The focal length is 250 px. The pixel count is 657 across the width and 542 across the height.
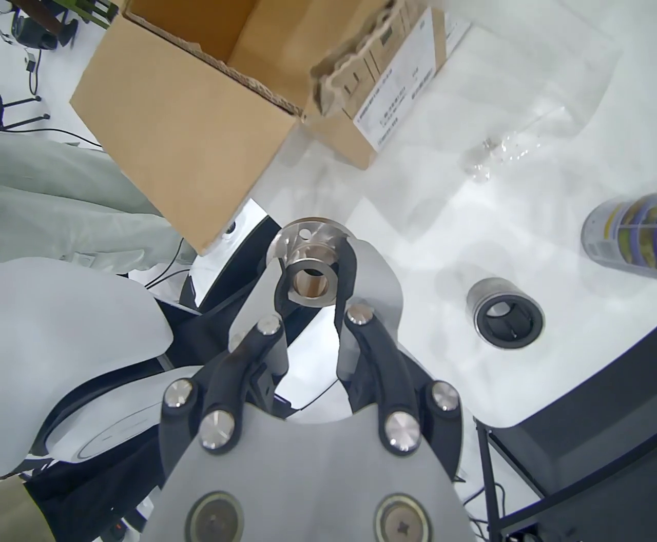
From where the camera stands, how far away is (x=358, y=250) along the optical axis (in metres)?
0.111

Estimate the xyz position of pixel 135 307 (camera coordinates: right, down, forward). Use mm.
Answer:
(-264, 69, 345)

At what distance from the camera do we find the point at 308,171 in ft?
1.137

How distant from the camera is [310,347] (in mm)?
654

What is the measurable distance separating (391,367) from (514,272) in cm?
25.3

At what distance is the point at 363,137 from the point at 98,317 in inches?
14.46

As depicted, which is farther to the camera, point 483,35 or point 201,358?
point 201,358

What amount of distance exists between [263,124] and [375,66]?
0.306 feet

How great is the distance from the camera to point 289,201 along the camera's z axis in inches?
14.46

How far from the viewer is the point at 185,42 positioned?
8.09 inches

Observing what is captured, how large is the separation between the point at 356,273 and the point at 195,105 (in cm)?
19.7

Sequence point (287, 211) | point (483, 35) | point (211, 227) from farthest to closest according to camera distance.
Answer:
point (287, 211)
point (483, 35)
point (211, 227)

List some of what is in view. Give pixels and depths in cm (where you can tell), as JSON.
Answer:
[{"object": "flanged metal bushing", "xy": [310, 268]}, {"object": "small labelled carton", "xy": [395, 86], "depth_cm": 21.4}, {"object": "dark cylindrical bearing", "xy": [503, 314], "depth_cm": 22.5}, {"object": "clear plastic bag", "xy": [508, 149]}]

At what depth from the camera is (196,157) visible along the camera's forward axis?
0.627ft

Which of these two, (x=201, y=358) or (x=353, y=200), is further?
(x=201, y=358)

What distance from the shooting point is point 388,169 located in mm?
296

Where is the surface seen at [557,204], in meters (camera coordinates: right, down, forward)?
(0.234, -0.054, 0.222)

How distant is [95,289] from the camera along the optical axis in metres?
0.313
